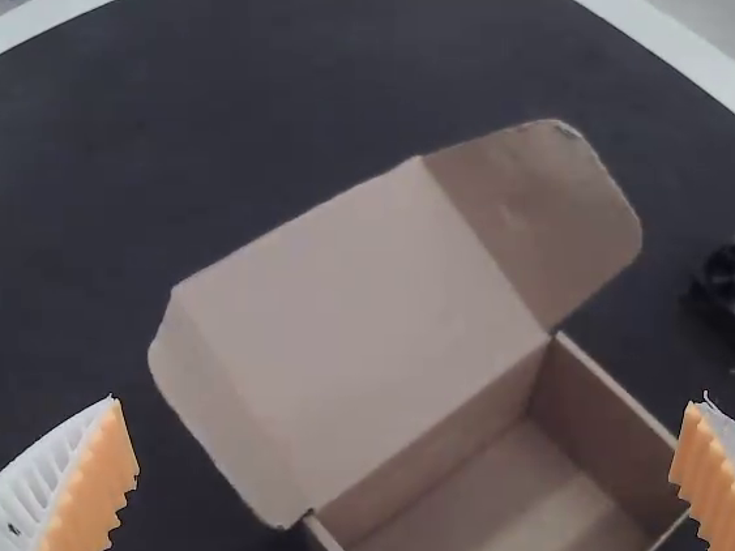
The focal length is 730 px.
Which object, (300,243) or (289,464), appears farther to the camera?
(300,243)

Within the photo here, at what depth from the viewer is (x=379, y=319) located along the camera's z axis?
367mm

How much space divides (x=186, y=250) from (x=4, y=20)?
2.083 ft

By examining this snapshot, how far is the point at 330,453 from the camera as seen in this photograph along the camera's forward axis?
33.7cm

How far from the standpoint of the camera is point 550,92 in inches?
27.51

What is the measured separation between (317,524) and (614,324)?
0.951 feet

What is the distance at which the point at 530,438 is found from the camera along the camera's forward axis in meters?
0.450

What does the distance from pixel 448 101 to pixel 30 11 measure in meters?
0.662

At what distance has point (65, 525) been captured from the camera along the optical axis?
96 mm

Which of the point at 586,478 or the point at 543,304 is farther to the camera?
the point at 586,478

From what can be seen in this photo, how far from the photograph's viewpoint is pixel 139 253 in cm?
55.9

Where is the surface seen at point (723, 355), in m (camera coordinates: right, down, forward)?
(0.271, 0.060, 0.489)

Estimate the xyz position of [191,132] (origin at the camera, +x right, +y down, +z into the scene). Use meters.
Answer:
(-0.170, -0.137, 0.659)

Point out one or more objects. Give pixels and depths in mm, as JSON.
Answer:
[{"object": "box", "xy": [520, 499], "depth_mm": 422}]

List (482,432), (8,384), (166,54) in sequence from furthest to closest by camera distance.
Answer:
(166,54) > (8,384) > (482,432)

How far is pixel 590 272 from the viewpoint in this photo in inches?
14.12

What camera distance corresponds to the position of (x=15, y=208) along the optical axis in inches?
23.64

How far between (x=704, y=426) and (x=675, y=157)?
0.596 meters
